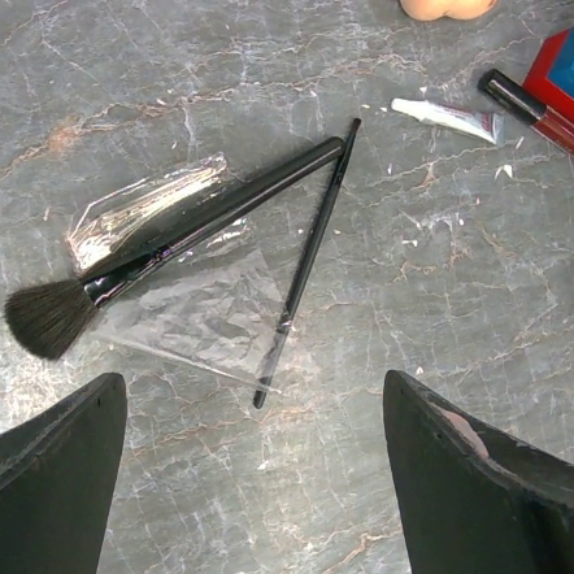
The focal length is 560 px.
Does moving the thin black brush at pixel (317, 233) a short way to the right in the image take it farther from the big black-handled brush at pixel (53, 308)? yes
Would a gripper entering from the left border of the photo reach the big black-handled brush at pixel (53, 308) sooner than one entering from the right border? yes
